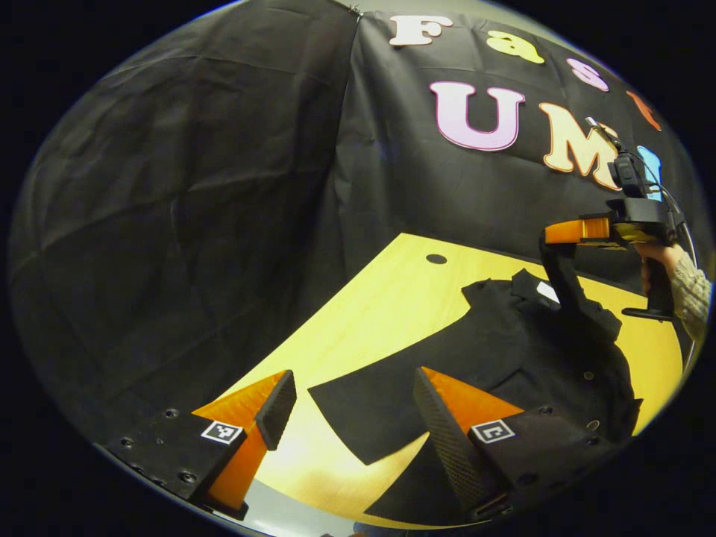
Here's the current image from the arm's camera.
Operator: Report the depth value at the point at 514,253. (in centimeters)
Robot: 66 cm
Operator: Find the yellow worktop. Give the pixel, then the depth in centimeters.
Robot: 372,313, 35 cm
